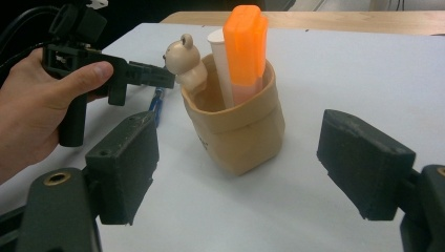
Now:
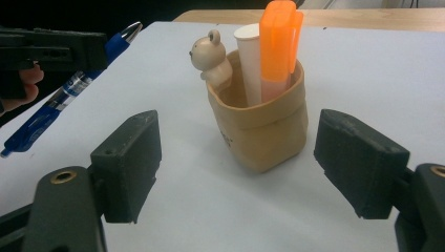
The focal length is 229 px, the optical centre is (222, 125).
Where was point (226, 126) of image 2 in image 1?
[200, 130]
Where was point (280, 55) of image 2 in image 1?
[246, 59]
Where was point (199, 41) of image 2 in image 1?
[172, 45]
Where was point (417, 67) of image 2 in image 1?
[392, 70]
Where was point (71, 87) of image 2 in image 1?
moved
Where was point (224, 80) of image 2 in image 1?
[198, 83]
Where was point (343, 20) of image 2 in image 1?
[326, 22]
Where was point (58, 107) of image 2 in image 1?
moved
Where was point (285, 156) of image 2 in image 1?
[262, 159]
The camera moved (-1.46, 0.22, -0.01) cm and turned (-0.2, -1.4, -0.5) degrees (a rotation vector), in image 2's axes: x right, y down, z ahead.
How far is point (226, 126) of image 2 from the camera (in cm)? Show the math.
In image 1: (200, 130)
Lens distortion: small
Corrected for the turn = (200, 130) rotated by (0.2, 1.4, 0.5) degrees = (206, 129)
Shift in x = 206 − 226 = -20 px
Pixels from centre = 206 − 222 = -16 px
Depth = (focal length × move right − pixels from centre × move ahead) ÷ shift = (229 × (-1.46) − (-16) × (-0.01)) ÷ (-20) = (-334.34 − 0.16) ÷ (-20) = -334.5 ÷ (-20) = 16.7 cm
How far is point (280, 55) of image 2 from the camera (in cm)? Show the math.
In image 1: (246, 59)
Lens distortion: small
Corrected for the turn = (246, 59) rotated by (0.2, 1.4, 0.5) degrees = (252, 58)
Shift in x = 252 − 280 = -28 px
Pixels from centre = 252 − 222 = 30 px
Depth = (focal length × move right − pixels from centre × move ahead) ÷ shift = (229 × (-1.46) − 30 × (-0.01)) ÷ (-28) = (-334.34 − (-0.3)) ÷ (-28) = -334.04 ÷ (-28) = 11.9 cm
